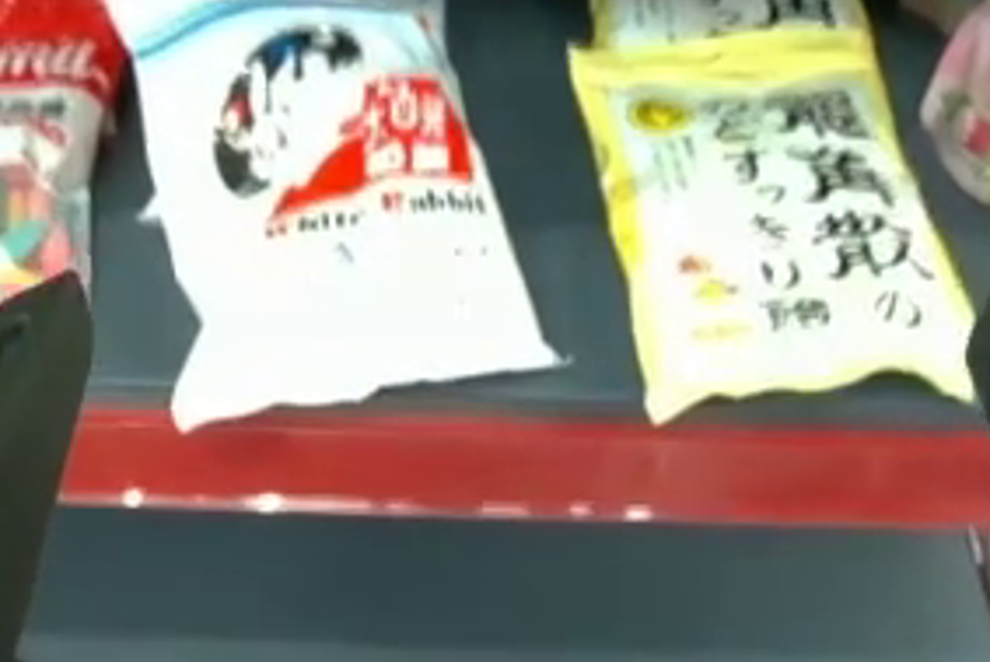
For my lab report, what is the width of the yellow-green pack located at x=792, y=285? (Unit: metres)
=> 0.103m.
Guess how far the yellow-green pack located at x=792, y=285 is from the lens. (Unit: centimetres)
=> 35.8cm.
